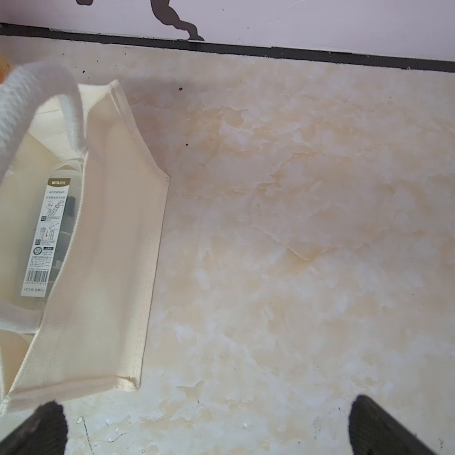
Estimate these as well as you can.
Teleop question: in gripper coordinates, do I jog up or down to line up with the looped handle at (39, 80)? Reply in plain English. In gripper coordinates, the vertical direction toward the looped handle at (39, 80) is up.
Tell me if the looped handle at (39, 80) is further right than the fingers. No
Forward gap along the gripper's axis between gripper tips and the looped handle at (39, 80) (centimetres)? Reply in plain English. For the fingertips to be even with the looped handle at (39, 80), the arm must advance 5.8 centimetres.
